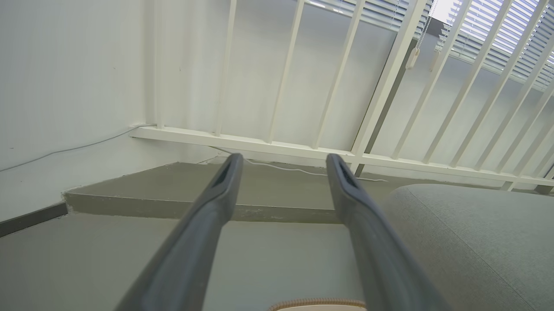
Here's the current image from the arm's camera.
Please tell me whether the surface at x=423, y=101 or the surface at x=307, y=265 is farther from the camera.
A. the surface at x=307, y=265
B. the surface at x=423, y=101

B

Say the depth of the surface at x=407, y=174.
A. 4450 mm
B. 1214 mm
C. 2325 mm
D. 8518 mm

B

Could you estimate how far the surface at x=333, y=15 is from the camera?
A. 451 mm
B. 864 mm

B

